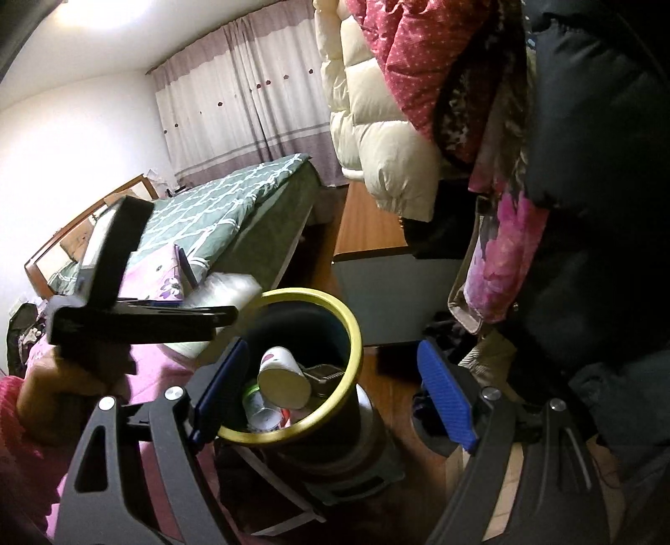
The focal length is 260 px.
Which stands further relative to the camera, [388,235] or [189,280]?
[388,235]

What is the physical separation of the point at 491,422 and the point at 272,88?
3.271 metres

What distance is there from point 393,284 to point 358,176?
0.375 meters

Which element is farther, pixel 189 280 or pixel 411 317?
pixel 411 317

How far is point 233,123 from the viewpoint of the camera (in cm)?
263.6

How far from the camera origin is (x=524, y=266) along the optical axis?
7.40 inches

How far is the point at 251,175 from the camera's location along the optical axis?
1.909 metres

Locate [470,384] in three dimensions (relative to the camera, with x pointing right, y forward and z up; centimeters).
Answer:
(5.0, 7.7, -4.0)

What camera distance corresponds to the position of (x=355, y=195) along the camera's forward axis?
101.3cm

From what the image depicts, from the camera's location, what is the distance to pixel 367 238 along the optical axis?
71.0 cm

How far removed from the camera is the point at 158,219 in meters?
1.819

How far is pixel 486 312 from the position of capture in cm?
23.9

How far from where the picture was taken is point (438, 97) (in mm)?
177

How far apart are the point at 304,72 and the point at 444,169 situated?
2939mm

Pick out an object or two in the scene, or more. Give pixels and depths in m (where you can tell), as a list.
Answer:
- paper cup (281, 377)
- can (262, 413): 0.340 m

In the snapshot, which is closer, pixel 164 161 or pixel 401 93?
pixel 401 93

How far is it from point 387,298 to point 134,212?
2.243 feet

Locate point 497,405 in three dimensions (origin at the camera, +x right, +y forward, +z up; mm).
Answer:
(53, 62, -42)
